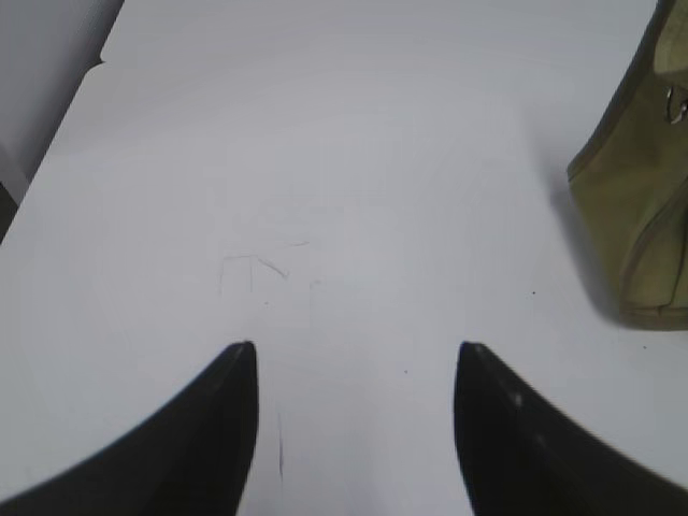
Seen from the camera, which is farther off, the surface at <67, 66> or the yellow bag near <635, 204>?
the surface at <67, 66>
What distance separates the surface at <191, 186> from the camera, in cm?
53.7 centimeters
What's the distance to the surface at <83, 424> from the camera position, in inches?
14.8 inches
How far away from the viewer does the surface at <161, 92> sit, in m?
0.656 meters
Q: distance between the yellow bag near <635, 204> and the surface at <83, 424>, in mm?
427 millimeters
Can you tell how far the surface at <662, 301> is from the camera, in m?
0.376 meters
